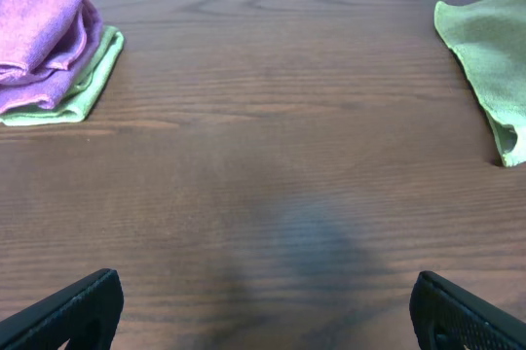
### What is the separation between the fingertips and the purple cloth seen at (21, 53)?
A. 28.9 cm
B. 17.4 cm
A

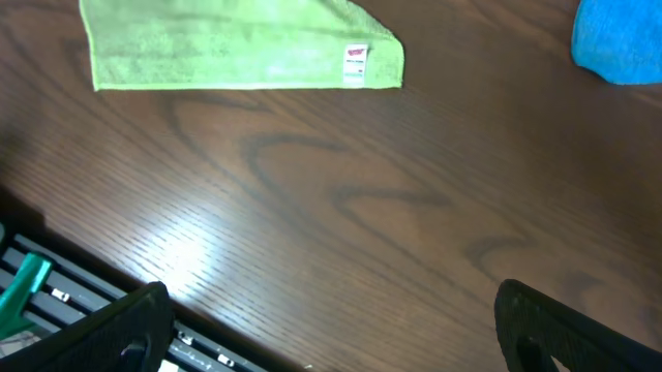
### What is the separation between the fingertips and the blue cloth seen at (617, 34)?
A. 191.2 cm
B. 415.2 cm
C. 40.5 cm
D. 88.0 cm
C

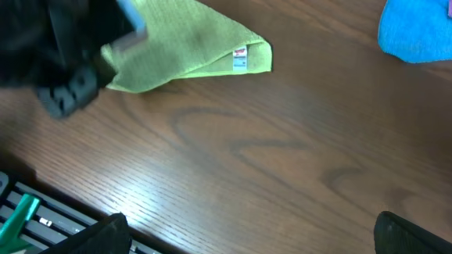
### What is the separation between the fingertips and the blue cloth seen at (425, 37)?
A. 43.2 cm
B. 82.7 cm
A

